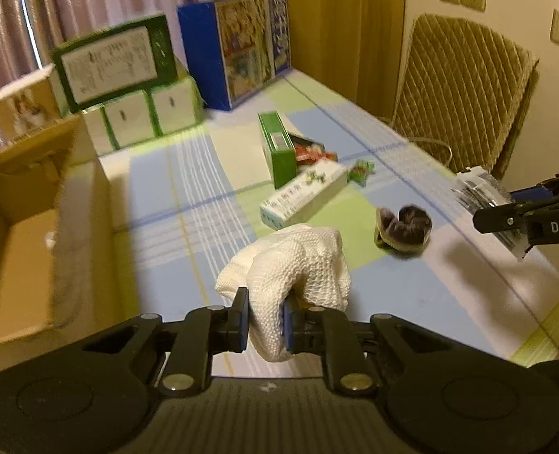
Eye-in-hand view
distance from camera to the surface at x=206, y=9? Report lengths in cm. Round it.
I'd estimate 42 centimeters.
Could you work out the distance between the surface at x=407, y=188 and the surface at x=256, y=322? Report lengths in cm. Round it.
Estimated: 33 centimeters.
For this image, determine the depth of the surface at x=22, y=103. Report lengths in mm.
About 365 millimeters.
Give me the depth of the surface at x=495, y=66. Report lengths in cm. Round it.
It's roughly 55 centimeters from the lens.
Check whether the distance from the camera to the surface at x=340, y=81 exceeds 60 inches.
no
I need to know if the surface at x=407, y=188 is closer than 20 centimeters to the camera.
no
